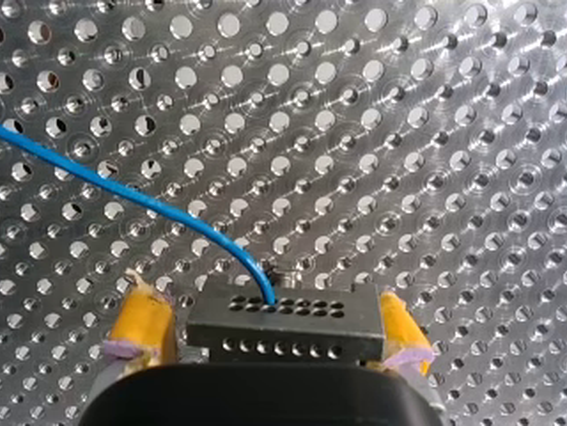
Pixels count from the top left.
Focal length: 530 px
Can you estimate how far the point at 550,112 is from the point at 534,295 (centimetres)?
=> ~9.4cm
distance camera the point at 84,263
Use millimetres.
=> ~269mm
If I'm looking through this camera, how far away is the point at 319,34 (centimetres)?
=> ~23.6cm
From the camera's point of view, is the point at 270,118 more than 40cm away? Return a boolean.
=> False
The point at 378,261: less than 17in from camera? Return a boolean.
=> True
